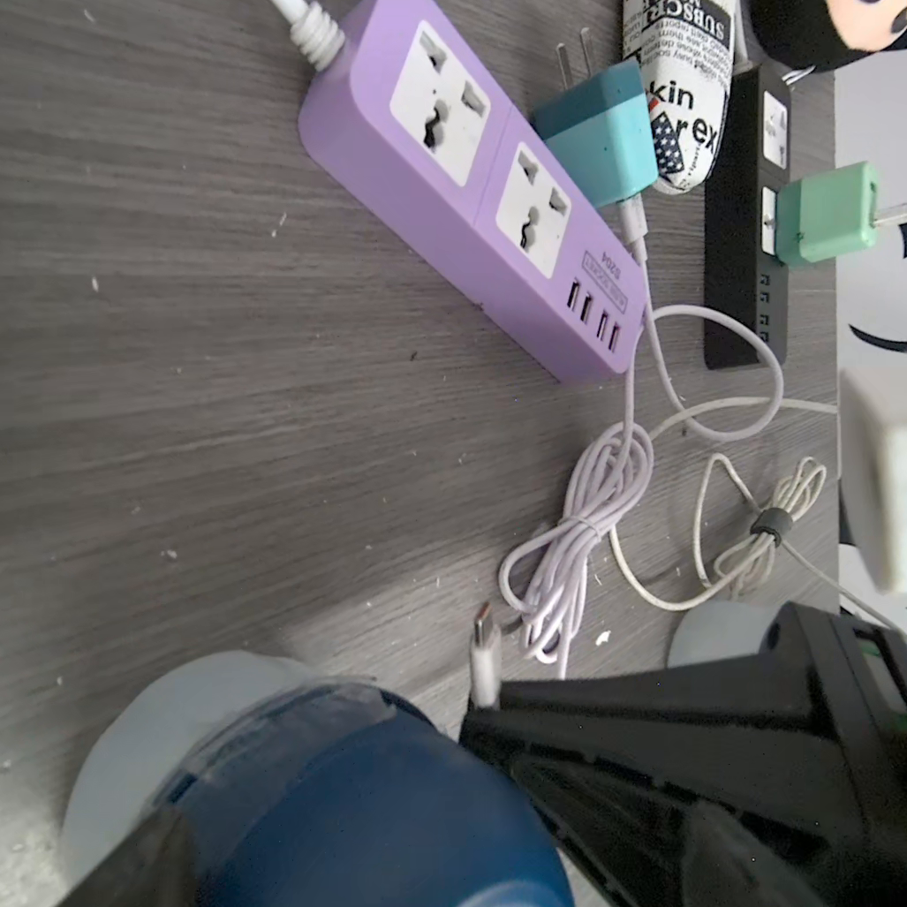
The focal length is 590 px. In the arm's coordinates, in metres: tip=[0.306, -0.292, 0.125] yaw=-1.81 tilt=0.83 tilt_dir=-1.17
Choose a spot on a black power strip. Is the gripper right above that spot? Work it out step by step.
Black power strip: pixel (748, 173)
Going straight down, the gripper lands at: (426, 844)
Offset right in the picture: about 0.302 m
Offset up in the picture: about 0.225 m
Picture right, in the arm's axes = (cos(yaw), sin(yaw)) = (cos(-1.81), sin(-1.81)) = (-0.237, -0.972)
Picture up, in the arm's axes = (-sin(yaw), cos(yaw)) = (0.972, -0.237)
Move = offset right * picture right + offset up * picture up = 0.302 * (-0.237, -0.972) + 0.225 * (0.972, -0.237) = (0.147, -0.347) m
Target = tip + move = (0.306, -0.292) + (0.147, -0.347) = (0.453, -0.639) m
Distance to move = sqrt(0.147^2 + (-0.347)^2) = 0.377 m
Lined up (within 0.02 m)? 0.377 >= 0.02, so no
